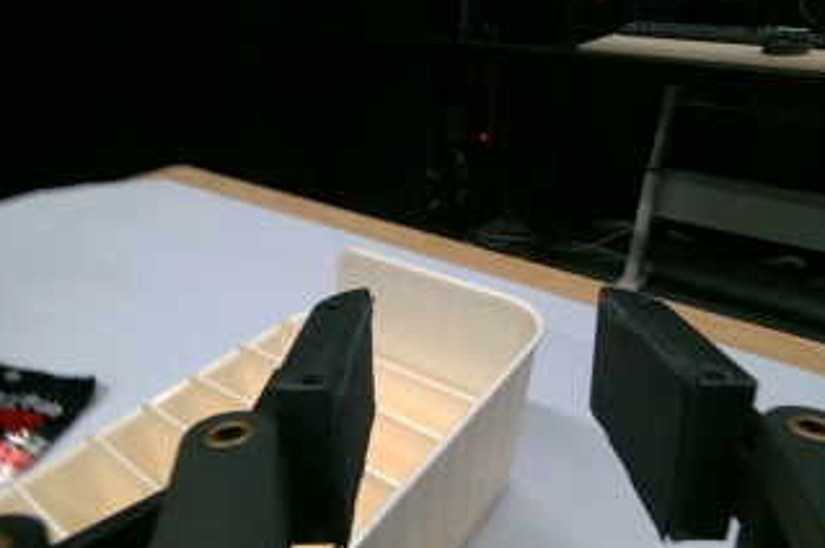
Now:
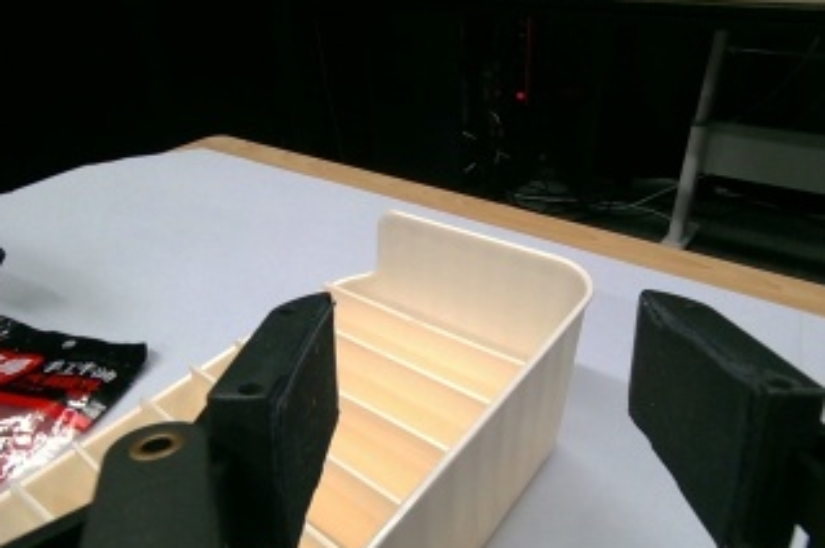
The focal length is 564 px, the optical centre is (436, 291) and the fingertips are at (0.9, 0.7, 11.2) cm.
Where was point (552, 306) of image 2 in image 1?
[504, 345]
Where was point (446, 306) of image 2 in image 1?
[401, 343]
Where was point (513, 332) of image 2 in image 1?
[466, 369]
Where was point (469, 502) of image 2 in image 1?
[420, 539]
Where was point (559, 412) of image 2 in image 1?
[511, 449]
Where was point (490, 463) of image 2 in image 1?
[441, 499]
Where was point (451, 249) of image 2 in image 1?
[409, 287]
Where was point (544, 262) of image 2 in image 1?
[497, 301]
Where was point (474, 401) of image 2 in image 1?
[426, 437]
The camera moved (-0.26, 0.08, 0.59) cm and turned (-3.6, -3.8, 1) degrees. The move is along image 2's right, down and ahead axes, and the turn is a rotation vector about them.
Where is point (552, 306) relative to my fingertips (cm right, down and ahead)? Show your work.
Match in image 1: (504, 345)
Lens distortion: small
Corrected for the turn = (504, 345) rotated by (3.6, 3.8, -1) degrees = (543, 308)
Parallax in x = 543 - 552 = -9 px, too small to triangulate
Depth by eye: about 25.4 cm
Right of the camera = (x - centre x) * depth / focal length = (552 - 436) * 25.4 / 564 = 5.2 cm
Down from the camera = (y - centre y) * depth / focal length = (306 - 291) * 25.4 / 564 = 0.7 cm
Offset = (right, down, depth) - fingertips = (5.2, 0.7, 25.4) - (0.9, 0.7, 11.2) = (4.3, 0.0, 14.2) cm
Would closing now pinch that exact spot? no
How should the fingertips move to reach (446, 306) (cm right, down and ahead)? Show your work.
Match in image 1: (401, 343)
Lens distortion: small
Corrected for the turn = (401, 343) rotated by (3.6, 3.8, -1) degrees = (439, 308)
Parallax in x = 439 - 446 = -7 px, too small to triangulate
Depth by eye: about 29.0 cm
Right of the camera = (x - centre x) * depth / focal length = (446 - 436) * 29.0 / 564 = 0.5 cm
Down from the camera = (y - centre y) * depth / focal length = (306 - 291) * 29.0 / 564 = 0.8 cm
Offset = (right, down, depth) - fingertips = (0.5, 0.8, 29.0) - (0.9, 0.7, 11.2) = (-0.4, 0.1, 17.8) cm
Would closing now pinch that exact spot? no
